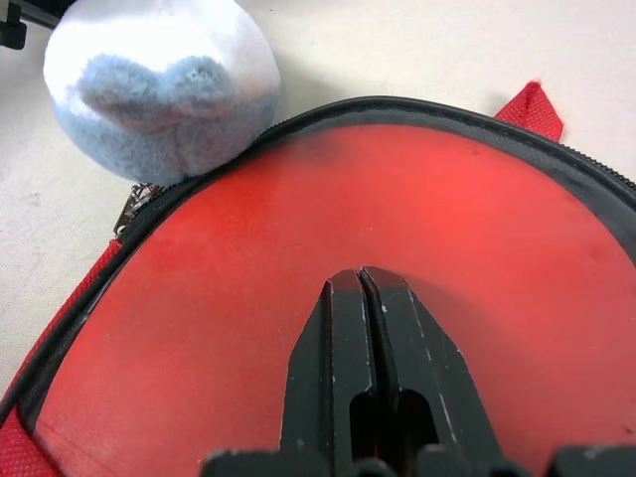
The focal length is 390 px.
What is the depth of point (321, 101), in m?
0.165
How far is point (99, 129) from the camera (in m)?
0.117
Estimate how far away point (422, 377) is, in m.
0.062
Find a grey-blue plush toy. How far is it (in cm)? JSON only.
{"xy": [164, 86], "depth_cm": 10.7}
